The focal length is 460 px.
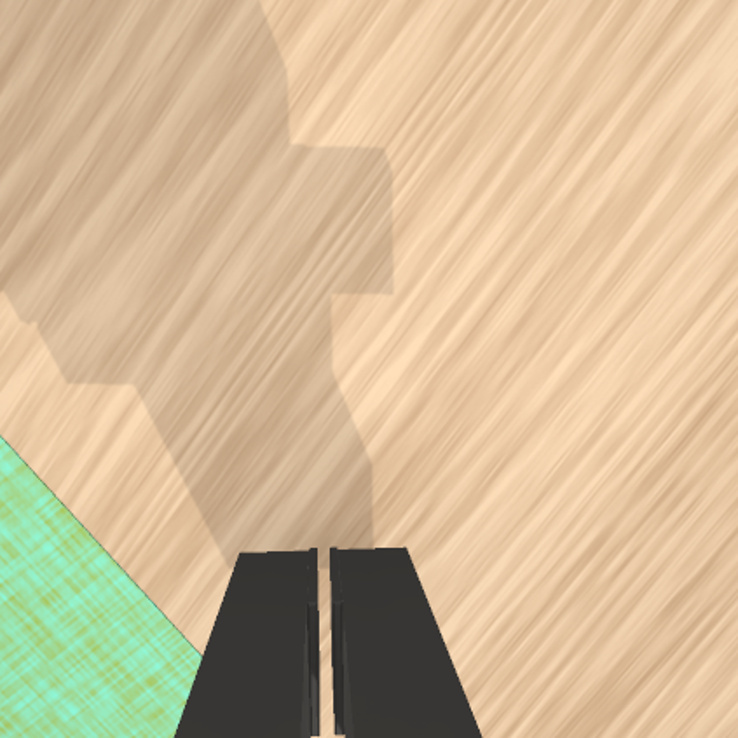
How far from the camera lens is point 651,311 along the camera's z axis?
0.342 ft

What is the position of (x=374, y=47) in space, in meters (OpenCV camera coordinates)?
(0.001, -0.064, 0.095)

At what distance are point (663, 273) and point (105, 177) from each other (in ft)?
0.390

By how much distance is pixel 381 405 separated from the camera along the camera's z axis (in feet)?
0.329

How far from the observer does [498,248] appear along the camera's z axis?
0.329 feet

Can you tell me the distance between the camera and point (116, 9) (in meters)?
0.090

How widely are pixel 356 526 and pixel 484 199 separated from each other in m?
0.076

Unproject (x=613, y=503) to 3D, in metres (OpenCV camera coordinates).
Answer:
(0.055, 0.031, 0.107)

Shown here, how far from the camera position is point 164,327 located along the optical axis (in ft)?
0.312

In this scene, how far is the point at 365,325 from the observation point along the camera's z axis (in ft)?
0.324

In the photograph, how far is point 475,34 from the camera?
97mm

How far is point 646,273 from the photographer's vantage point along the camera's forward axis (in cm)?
10.3

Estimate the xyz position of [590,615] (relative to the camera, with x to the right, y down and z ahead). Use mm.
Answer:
(51, 58, 108)

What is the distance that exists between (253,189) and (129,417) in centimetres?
5.5

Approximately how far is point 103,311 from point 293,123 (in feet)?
0.182

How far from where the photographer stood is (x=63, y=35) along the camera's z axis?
9.0cm
